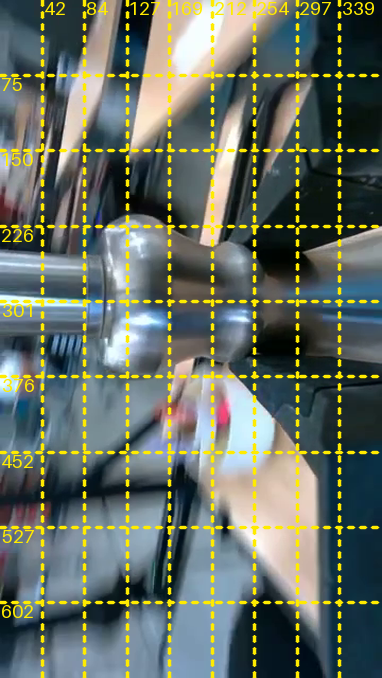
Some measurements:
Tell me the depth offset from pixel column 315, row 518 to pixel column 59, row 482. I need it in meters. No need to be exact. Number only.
0.13

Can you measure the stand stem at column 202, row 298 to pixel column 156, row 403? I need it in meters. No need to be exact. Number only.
2.75

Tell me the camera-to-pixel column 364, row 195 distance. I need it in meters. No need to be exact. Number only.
0.07

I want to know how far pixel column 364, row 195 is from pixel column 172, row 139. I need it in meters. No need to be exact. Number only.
3.50

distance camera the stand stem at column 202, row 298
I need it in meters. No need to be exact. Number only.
0.08

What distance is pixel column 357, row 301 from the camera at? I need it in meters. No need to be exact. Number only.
0.09

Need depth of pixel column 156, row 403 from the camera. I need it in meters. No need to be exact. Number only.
2.77

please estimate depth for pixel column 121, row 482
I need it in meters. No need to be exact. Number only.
0.62

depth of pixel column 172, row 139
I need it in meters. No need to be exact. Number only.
3.07

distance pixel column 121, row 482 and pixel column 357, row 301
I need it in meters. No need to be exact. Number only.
0.61

